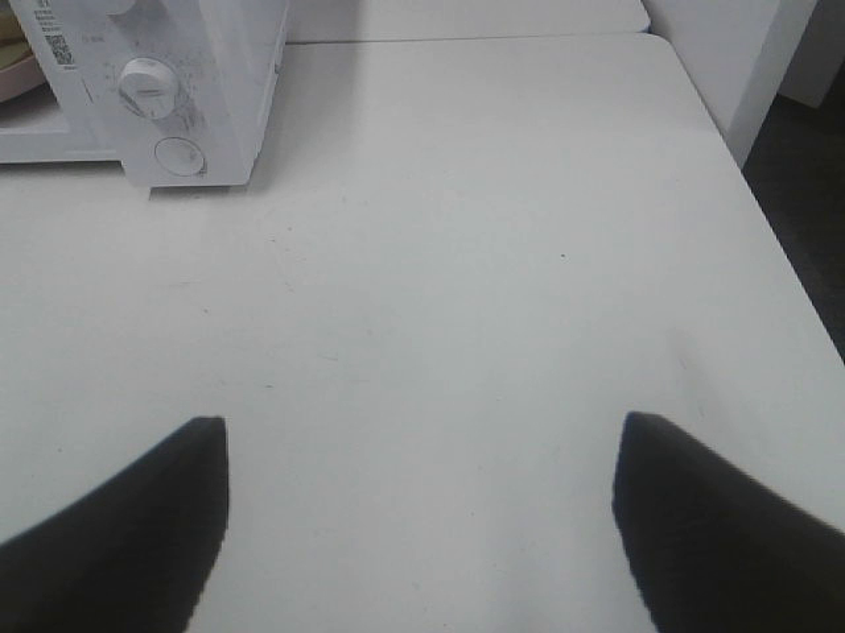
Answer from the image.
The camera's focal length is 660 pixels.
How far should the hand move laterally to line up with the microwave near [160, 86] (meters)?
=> Left: 0.164 m.
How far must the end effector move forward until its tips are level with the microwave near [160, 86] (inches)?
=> Around 14.1 in.
